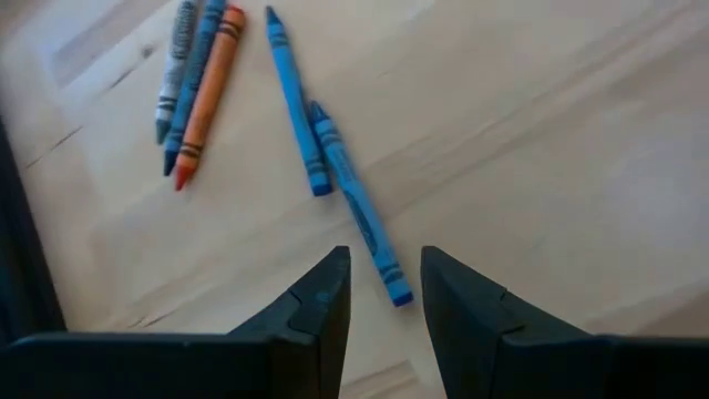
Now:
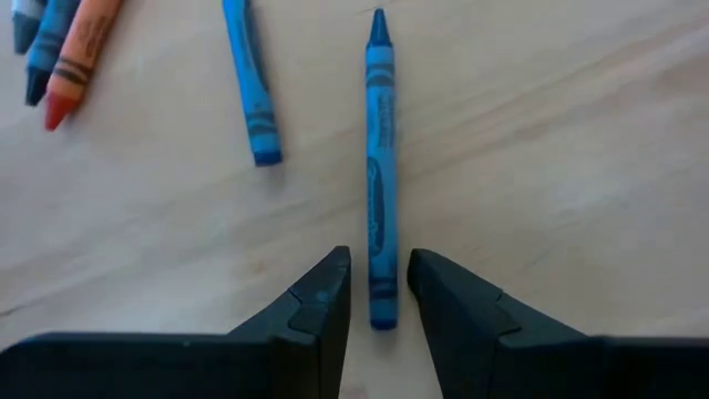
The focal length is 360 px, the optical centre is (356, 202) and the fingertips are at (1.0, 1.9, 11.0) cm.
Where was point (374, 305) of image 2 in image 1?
[390, 286]
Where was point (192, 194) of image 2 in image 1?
[271, 223]
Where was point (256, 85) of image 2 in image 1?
[311, 140]
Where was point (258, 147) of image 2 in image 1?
[315, 183]
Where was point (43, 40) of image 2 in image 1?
[173, 133]
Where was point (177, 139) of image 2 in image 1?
[260, 185]
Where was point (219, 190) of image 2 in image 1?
[290, 217]
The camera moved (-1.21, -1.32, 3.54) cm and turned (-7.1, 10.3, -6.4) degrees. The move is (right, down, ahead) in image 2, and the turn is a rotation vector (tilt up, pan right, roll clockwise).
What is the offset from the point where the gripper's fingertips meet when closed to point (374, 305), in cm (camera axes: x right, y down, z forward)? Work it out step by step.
Match in image 1: (390, 286)
Lens distortion: small
Without the rotation = (390, 286) rotated by (7.1, -10.3, 6.4) degrees = (318, 240)
Parallax in y = 240 - 305 = -65 px
Pixels from centre = 240 - 202 = 38 px
Depth = (focal length * move down - pixels from centre * move ahead) / parallax = (360 * (-1.32) - 38 * 3.54) / (-65) = (-475.2 - 134.52) / (-65) = -609.72 / (-65) = 9.4 cm
Right of the camera = (x - centre x) * depth / focal length = (374 - 356) * 9.4 / 360 = 0.5 cm
Down from the camera = (y - centre y) * depth / focal length = (305 - 202) * 9.4 / 360 = 2.7 cm
Offset = (right, down, depth) - fingertips = (0.5, 2.7, 9.4) - (1.0, 1.9, 11.0) = (-0.5, 0.8, -1.6) cm
If I closed now, would that point be between the fingertips? yes
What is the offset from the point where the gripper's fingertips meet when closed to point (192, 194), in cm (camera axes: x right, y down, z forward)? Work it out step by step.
Match in image 1: (271, 223)
Lens distortion: small
Without the rotation = (271, 223) rotated by (7.1, -10.3, 6.4) degrees = (199, 164)
Parallax in y = 164 - 194 = -30 px
Pixels from centre = 164 - 202 = -38 px
Depth = (focal length * move down - pixels from centre * move ahead) / parallax = (360 * (-1.32) - (-38) * 3.54) / (-30) = (-475.2 - (-134.52)) / (-30) = -340.68 / (-30) = 11.4 cm
Right of the camera = (x - centre x) * depth / focal length = (192 - 356) * 11.4 / 360 = -5.2 cm
Down from the camera = (y - centre y) * depth / focal length = (194 - 202) * 11.4 / 360 = -0.3 cm
Offset = (right, down, depth) - fingertips = (-5.2, -0.3, 11.4) - (1.0, 1.9, 11.0) = (-6.2, -2.2, 0.4) cm
If I closed now, would that point be between the fingertips? no
